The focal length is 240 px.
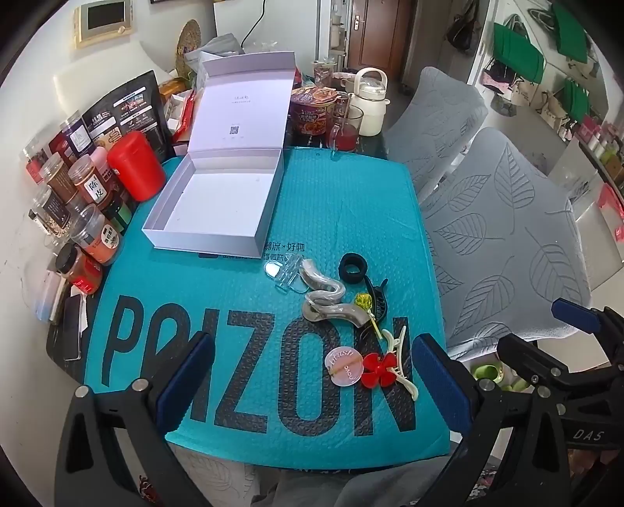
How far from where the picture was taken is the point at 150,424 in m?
0.05

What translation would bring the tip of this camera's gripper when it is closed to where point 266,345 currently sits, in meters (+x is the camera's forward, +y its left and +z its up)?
(0.189, 0.062, -0.079)

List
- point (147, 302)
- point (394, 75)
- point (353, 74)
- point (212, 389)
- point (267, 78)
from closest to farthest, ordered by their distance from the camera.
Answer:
point (212, 389), point (147, 302), point (267, 78), point (353, 74), point (394, 75)

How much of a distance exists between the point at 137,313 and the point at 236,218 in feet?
0.83

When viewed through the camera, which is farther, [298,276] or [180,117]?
[180,117]

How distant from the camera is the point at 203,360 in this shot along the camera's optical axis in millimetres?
93

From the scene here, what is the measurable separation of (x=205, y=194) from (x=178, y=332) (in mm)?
287

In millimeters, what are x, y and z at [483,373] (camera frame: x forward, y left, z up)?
(896, -889, -560)

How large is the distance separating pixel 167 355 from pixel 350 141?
22.30 inches

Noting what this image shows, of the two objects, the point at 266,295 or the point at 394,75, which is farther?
the point at 394,75

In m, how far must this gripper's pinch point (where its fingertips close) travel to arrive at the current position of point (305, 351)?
0.20

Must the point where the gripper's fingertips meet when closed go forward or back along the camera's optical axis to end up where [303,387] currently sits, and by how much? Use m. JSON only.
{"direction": "forward", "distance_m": 0.161}

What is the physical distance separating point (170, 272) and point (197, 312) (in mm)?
100

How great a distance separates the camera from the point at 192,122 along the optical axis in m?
0.46

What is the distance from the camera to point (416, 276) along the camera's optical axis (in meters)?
0.37

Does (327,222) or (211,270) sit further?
(327,222)

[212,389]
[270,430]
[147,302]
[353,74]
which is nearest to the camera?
[270,430]

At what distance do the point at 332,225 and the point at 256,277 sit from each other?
161 mm

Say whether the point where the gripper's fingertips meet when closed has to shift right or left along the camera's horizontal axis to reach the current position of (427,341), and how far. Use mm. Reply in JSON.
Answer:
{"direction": "right", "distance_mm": 55}

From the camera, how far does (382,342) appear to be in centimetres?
32.3

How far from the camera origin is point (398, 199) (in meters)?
0.45

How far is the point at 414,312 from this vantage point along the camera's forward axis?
34.2cm

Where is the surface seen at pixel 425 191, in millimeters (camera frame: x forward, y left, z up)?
(707, -381, 242)

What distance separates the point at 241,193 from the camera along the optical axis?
45.5 centimetres

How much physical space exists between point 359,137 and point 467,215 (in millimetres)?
355

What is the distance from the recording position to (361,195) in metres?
0.46

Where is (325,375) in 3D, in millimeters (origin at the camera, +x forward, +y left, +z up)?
(300, -20, -151)
